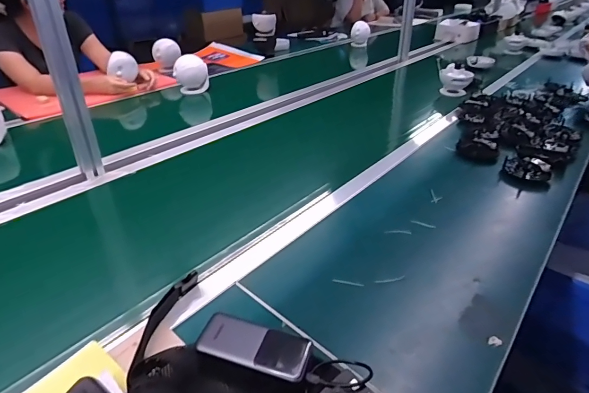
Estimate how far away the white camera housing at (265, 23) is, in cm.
179.7
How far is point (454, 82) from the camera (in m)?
1.32
